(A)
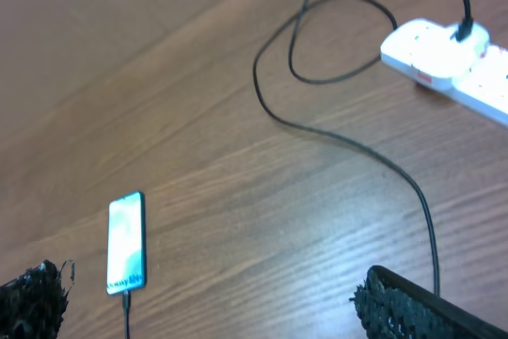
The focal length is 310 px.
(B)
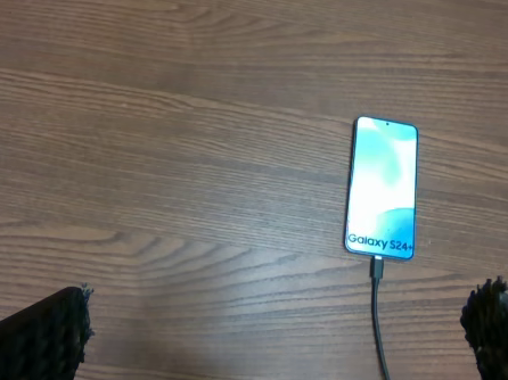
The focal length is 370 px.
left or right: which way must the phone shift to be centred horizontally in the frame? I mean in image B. Left.
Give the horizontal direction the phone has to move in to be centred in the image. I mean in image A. Right.
